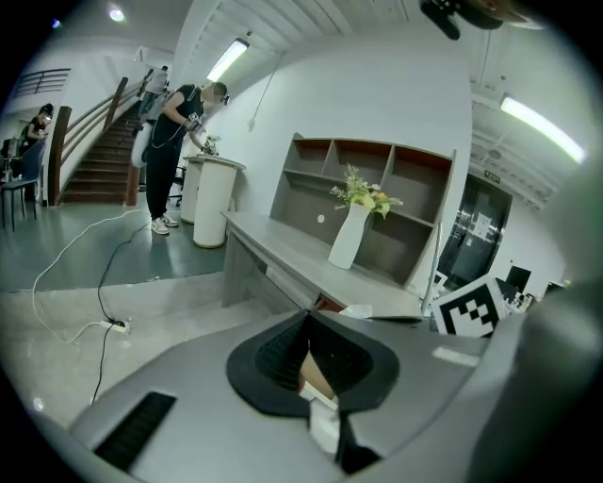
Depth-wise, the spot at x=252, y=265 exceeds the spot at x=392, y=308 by 0.638 m.
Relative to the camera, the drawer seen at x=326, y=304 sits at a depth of 0.404 m.
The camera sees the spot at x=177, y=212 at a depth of 1.616 m.
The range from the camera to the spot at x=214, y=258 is 1.014 m.
